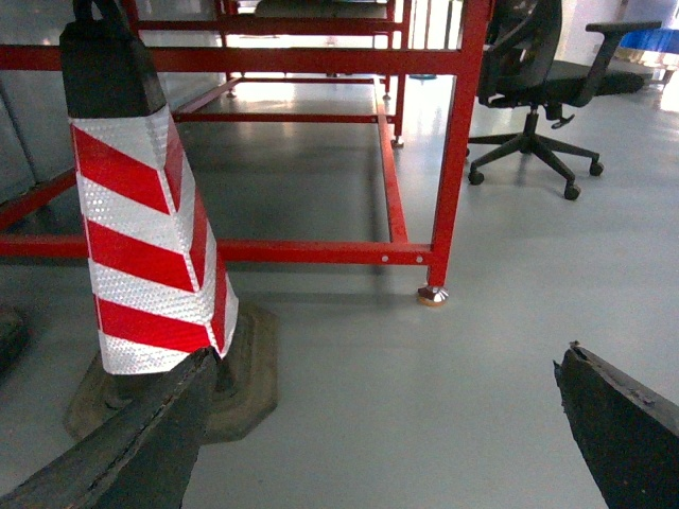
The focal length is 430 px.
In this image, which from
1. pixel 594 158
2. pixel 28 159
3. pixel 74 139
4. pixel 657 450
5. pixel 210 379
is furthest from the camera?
pixel 594 158

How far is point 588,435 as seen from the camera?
8.7cm

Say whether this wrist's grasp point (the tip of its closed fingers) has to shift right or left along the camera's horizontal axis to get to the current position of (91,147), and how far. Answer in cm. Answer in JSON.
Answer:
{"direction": "left", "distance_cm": 35.5}

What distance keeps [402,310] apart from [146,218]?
625mm

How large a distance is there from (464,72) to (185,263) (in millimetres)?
595

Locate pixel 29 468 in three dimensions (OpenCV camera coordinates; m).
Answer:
(-0.511, 0.330, 0.687)

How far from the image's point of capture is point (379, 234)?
4.509ft

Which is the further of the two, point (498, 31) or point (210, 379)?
point (498, 31)

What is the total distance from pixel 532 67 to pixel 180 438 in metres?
1.731

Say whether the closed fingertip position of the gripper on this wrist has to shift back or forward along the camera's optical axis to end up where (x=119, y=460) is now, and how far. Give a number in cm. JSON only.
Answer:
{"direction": "back", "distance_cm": 3.2}

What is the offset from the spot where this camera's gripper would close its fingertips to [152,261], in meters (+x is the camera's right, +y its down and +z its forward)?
(-0.306, -0.027, 0.550)

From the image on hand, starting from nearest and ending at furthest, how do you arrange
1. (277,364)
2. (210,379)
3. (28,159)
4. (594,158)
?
1. (210,379)
2. (277,364)
3. (28,159)
4. (594,158)

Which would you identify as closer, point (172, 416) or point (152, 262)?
point (172, 416)

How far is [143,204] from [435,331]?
0.662 meters

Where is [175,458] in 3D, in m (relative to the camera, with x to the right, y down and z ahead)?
(-0.034, 0.039, 0.085)

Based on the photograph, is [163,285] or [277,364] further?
[277,364]

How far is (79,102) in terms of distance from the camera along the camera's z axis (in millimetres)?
556

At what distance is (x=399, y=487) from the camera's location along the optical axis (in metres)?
0.668

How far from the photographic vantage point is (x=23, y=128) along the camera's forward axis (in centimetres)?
141.6

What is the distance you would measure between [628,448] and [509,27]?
73.82 inches

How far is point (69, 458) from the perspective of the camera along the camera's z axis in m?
0.069

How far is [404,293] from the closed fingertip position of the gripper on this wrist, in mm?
1012

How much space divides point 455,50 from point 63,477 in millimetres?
849

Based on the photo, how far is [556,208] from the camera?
5.150 feet

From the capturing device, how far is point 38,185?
1.484m

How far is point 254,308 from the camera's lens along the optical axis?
100.2 cm

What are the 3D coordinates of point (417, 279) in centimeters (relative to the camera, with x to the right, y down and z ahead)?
(19.5, 4.2, 115.4)
